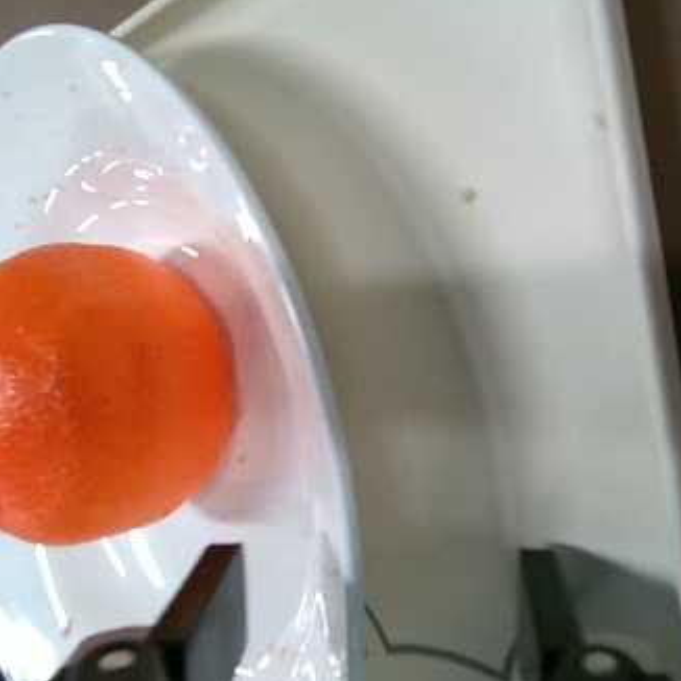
Q: What move in the plane at right angles to the fingers makes the tool tip face the plate at [57, 147] head-on? Round it.
A: left: 0.09 m, then up: 0.09 m
Q: How far left or right of the fingertips is the orange at [84, 393]? Round it.
A: left: 0.06 m
Q: For the gripper to line up with the orange at [84, 393], what vertical move in the gripper's own frame is needed? Round it.
A: up: 0.04 m
Q: How far forward until the jaws are level with the plate at [57, 147]? Round it.
A: 0.06 m
